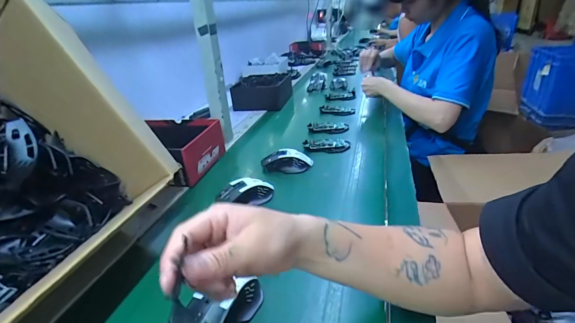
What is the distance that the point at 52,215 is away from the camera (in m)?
0.453

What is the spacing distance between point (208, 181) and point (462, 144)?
32.27 inches

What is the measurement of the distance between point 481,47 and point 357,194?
0.554 m

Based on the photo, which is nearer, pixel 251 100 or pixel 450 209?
pixel 450 209

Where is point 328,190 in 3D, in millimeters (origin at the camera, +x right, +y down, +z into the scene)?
(87, 60, 664)

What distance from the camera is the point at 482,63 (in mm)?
855

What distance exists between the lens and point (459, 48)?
0.818 metres

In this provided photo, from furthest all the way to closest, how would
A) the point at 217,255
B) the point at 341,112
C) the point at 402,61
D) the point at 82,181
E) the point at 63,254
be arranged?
the point at 402,61 > the point at 341,112 > the point at 82,181 > the point at 63,254 > the point at 217,255

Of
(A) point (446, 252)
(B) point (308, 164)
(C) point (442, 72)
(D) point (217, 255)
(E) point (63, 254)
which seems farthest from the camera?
(C) point (442, 72)

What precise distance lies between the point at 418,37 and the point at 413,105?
30.0 cm

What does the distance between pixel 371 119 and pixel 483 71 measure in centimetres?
32.5

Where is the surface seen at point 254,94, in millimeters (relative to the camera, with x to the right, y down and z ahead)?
(-119, -241, 1129)

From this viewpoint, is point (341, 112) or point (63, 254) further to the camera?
point (341, 112)

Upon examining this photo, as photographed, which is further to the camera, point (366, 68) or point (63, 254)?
point (366, 68)

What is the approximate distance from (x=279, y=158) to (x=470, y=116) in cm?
61.9

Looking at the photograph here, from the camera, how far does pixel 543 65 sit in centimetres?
193.9

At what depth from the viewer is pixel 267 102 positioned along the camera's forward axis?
1.153 metres

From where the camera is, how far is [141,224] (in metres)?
0.573

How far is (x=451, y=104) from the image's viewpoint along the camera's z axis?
81.1cm

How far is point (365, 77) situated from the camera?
1049mm

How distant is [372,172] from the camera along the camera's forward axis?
0.685 metres

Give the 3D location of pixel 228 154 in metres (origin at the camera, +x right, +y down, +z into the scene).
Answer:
(-0.190, -0.021, 1.004)

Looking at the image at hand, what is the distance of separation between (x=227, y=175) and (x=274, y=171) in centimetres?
37.4
